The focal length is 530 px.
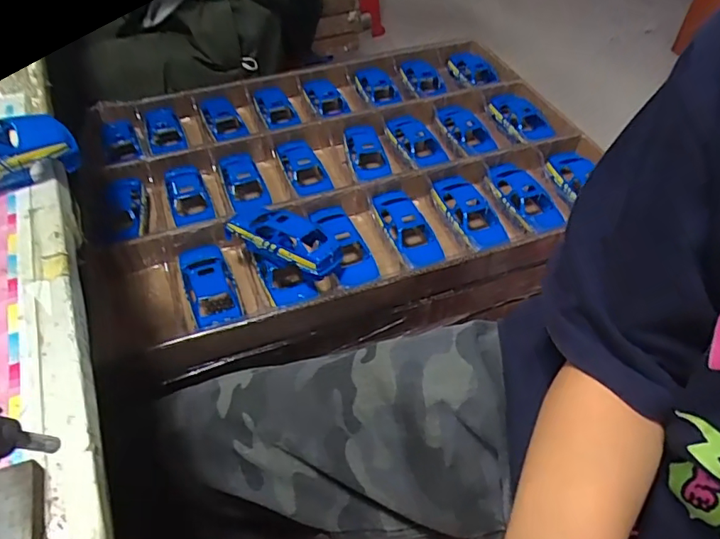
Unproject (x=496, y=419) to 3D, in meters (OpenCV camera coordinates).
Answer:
(0.106, 0.116, 0.410)

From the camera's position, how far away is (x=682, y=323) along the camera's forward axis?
0.805 feet

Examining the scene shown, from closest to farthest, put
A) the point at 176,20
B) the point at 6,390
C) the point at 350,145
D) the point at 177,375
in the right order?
the point at 6,390 → the point at 177,375 → the point at 350,145 → the point at 176,20

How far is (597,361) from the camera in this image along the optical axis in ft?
0.93

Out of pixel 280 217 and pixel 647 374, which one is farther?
pixel 280 217

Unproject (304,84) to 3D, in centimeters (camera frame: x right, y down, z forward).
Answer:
(-8.6, -28.7, 82.3)

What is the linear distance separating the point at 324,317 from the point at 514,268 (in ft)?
0.76

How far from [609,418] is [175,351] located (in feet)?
1.26

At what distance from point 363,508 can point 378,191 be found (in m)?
0.36

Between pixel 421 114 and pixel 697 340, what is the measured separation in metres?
0.60

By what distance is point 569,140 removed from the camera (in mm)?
705

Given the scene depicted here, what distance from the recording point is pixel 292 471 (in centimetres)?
45.0

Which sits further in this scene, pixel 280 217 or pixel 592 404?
pixel 280 217

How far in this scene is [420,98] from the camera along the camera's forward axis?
30.13 inches

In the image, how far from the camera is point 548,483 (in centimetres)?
24.0

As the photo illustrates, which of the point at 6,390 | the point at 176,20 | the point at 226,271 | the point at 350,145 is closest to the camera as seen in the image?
the point at 6,390

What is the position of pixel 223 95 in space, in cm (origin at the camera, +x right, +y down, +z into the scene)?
(-20.0, -25.5, 77.5)

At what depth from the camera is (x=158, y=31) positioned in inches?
33.05

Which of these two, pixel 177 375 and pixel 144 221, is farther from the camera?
pixel 144 221

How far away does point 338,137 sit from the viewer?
2.518ft

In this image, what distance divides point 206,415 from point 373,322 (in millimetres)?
203

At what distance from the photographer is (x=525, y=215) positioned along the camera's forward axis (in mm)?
631

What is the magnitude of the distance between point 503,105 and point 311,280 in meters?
0.44
